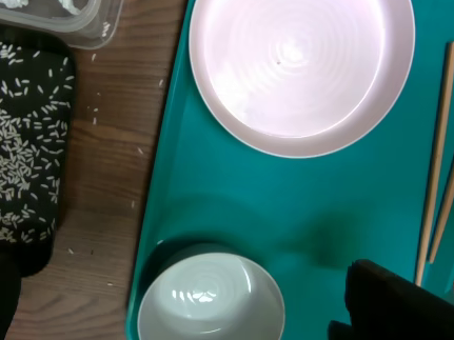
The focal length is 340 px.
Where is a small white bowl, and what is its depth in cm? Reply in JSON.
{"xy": [212, 298], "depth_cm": 32.1}
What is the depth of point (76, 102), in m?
0.287
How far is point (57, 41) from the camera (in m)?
0.270
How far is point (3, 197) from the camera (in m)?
0.291
